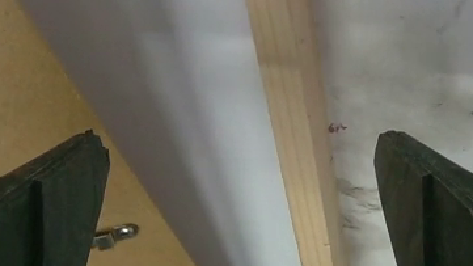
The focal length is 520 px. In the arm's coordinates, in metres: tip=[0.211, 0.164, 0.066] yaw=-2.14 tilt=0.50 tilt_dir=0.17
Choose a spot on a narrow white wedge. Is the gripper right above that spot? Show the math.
Narrow white wedge: at (152, 20)
Going straight down, the gripper lands at: (279, 86)
Error right in the picture ≈ -0.058 m
Error up in the picture ≈ 0.011 m
Picture right, in the arm's axes = (cos(yaw), sin(yaw)) = (cos(-2.14), sin(-2.14)) = (-0.539, -0.842)
Picture up, in the arm's axes = (-sin(yaw), cos(yaw)) = (0.842, -0.539)
Move = error right · picture right + error up · picture up = -0.058 · (-0.539, -0.842) + 0.011 · (0.842, -0.539) = (0.041, 0.043) m
New position = tip + move = (0.211, 0.164) + (0.041, 0.043) = (0.252, 0.207) m
Length of the move = √(0.041² + 0.043²) = 0.059 m
Lined up (within 0.02 m)? 0.059 ≥ 0.02, so no
